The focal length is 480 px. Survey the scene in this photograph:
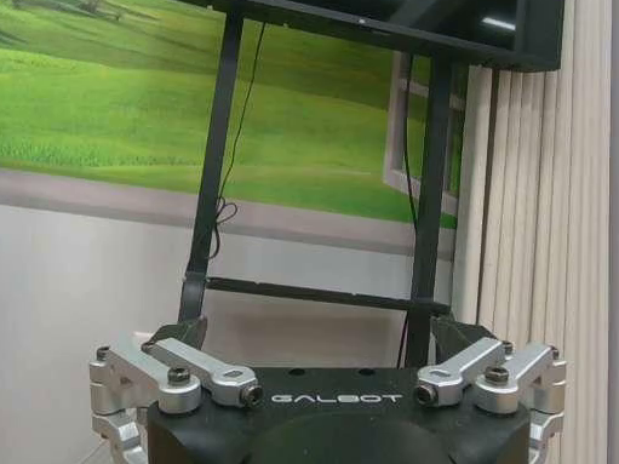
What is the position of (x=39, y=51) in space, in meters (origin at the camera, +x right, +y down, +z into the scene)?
(-0.652, -0.436, 1.106)

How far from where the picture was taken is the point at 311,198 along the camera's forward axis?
120.2cm

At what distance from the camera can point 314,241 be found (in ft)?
3.925

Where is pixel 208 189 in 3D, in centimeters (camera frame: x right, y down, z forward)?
(-21.7, -9.1, 101.6)

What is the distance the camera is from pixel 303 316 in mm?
1180

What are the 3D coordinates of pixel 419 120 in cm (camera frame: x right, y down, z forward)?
(29.3, -29.8, 126.5)

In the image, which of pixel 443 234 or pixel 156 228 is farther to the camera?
pixel 443 234

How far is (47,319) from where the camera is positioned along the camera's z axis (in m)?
1.075

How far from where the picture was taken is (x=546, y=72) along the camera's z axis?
43.72 inches

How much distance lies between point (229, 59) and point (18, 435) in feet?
3.164

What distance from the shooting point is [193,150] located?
1.157m

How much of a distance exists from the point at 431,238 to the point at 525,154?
31.3 cm

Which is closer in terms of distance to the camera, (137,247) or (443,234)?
(137,247)

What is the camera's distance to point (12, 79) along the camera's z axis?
109.1 cm

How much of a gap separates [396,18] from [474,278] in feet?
1.998

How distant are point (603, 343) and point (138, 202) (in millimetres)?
1164

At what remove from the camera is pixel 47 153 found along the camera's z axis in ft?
3.596

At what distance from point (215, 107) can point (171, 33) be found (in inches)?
11.64

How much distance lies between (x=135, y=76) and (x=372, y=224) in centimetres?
69.9

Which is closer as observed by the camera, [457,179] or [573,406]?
[573,406]

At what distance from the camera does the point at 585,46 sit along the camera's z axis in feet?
3.943
